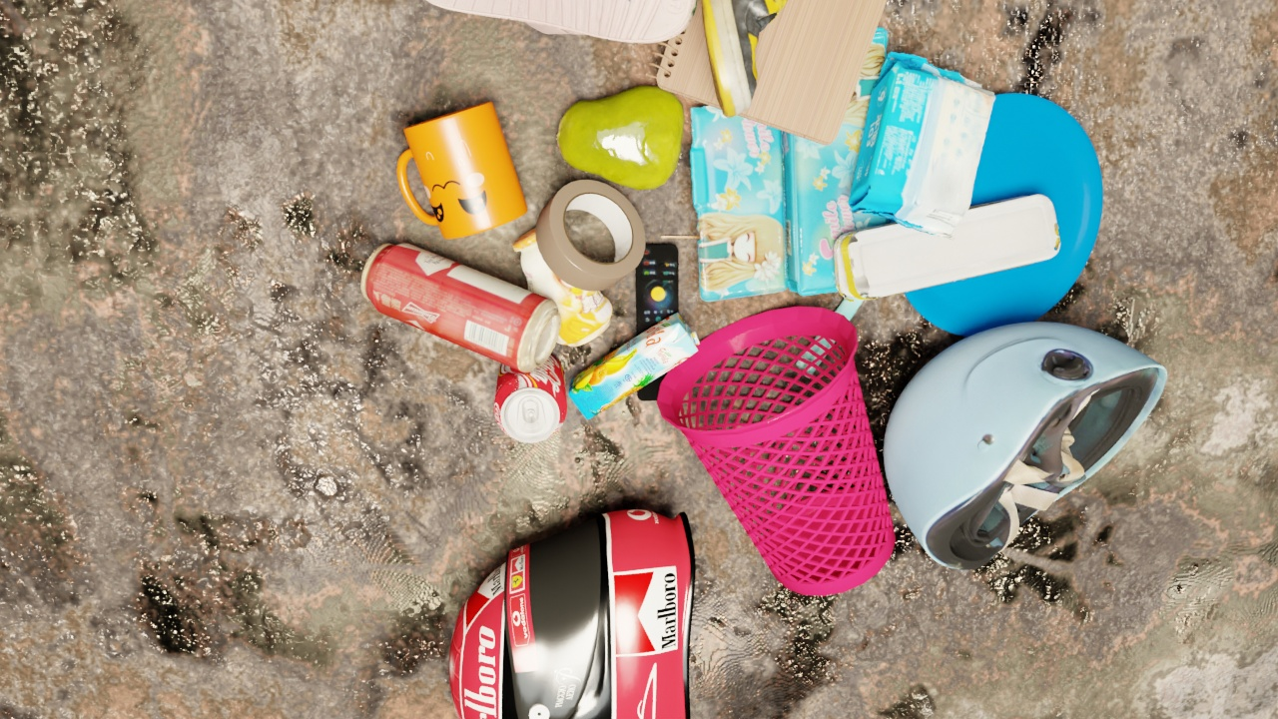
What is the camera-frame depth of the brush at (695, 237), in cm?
85.0
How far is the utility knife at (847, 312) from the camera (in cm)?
88.8
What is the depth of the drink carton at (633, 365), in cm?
84.6
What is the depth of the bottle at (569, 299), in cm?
82.7
